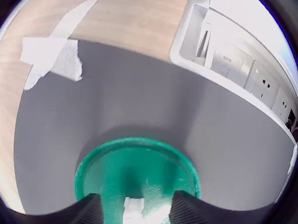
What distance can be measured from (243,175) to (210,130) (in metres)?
0.052

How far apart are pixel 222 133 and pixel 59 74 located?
123 mm

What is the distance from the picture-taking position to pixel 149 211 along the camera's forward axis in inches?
3.67

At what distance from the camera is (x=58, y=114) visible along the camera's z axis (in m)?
0.102

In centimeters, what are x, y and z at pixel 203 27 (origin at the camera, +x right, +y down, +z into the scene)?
(4.7, -7.2, 11.4)

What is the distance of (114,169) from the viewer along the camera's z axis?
96mm

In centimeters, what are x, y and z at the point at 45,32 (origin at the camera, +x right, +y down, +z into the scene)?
(-10.3, -8.1, 11.0)

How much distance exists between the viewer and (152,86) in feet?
0.335

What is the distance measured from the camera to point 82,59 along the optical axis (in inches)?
4.13

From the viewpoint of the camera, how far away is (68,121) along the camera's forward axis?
10.1cm

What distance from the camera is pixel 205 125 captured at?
0.100 meters

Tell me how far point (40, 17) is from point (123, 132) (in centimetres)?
18.2

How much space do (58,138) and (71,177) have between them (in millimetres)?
30

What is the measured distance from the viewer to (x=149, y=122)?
0.100 m
